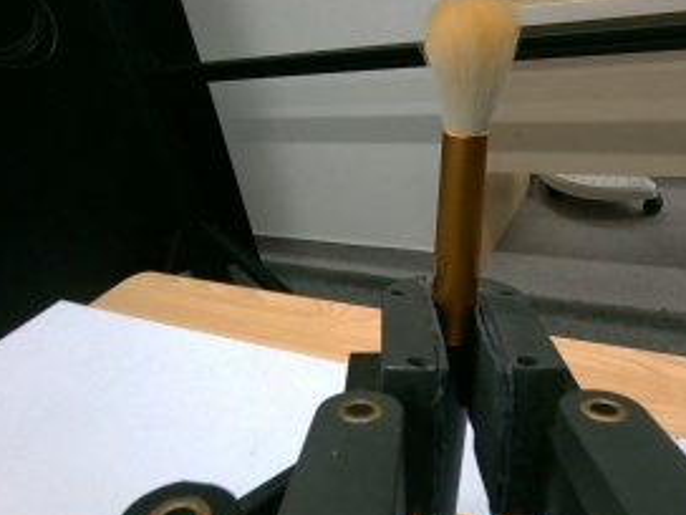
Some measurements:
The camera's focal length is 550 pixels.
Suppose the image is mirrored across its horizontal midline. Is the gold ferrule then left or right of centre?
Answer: right
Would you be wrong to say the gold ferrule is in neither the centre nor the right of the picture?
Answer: yes
